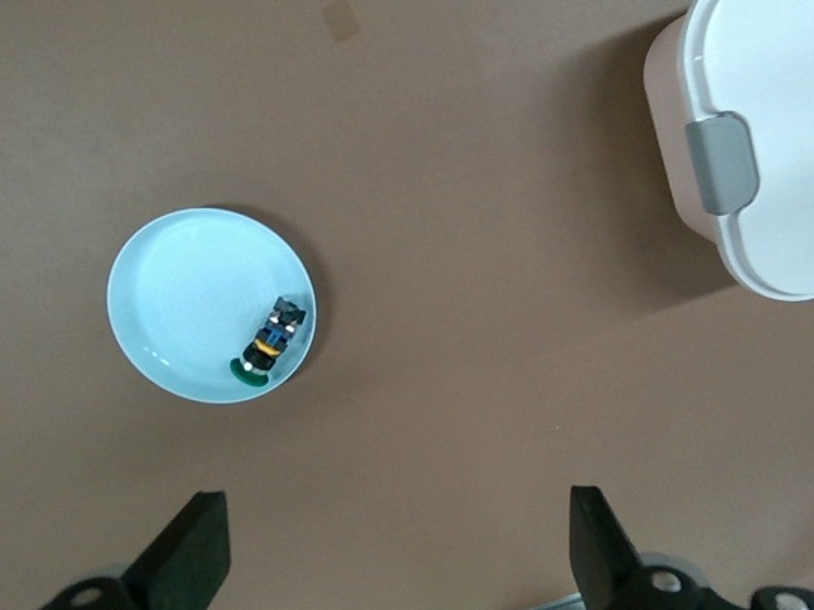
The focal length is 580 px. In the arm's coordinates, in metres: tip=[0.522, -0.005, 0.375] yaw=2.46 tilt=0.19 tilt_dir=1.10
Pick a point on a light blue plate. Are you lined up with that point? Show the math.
Light blue plate: at (200, 275)
Where the gripper would land: (410, 235)
Offset right in the picture ≈ -0.194 m
Offset up in the picture ≈ -0.030 m
Picture right, in the arm's axes = (cos(yaw), sin(yaw)) = (cos(2.46), sin(2.46)) = (-0.777, 0.630)
Picture up, in the arm's axes = (-sin(yaw), cos(yaw)) = (-0.630, -0.777)
Move = offset right * picture right + offset up * picture up = -0.194 * (-0.777, 0.630) + (-0.030) * (-0.630, -0.777) = (0.170, -0.099) m
Goal = tip + move = (0.522, -0.005) + (0.170, -0.099) = (0.692, -0.104) m
Length of the move = sqrt(0.170^2 + (-0.099)^2) = 0.197 m
Lined up (within 0.02 m)? 0.197 >= 0.02, so no
